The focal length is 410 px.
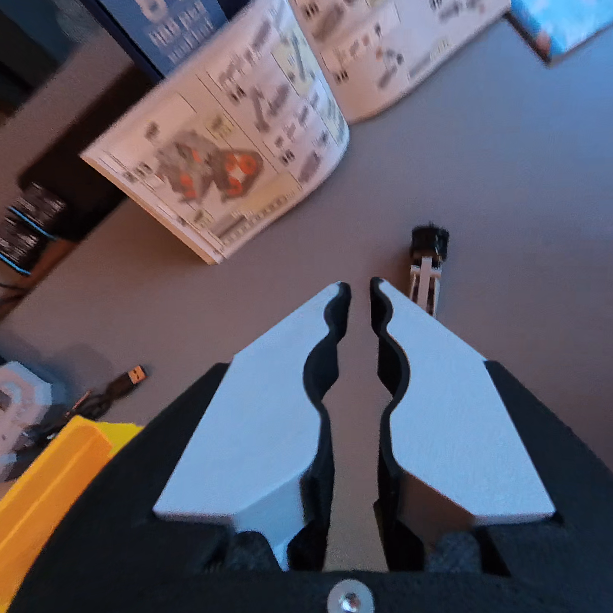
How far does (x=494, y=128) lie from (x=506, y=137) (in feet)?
0.046

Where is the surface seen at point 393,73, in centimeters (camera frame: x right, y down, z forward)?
(8.1, -20.1, 35.3)

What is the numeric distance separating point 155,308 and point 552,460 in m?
0.387

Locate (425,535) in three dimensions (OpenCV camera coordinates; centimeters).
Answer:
(2.2, 4.1, 6.8)

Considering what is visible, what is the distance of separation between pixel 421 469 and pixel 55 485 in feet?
1.072

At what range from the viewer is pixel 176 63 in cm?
30.4

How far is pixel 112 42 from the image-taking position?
0.487 meters

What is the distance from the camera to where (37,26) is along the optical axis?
1430 millimetres

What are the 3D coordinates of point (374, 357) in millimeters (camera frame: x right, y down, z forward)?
(62, 44, 337)

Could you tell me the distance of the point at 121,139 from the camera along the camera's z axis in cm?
32.4

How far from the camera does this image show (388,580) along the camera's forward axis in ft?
0.164

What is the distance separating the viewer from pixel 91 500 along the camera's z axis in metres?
0.071

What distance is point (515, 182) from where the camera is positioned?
1.077 ft

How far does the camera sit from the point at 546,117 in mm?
330

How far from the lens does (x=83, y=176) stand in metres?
0.461
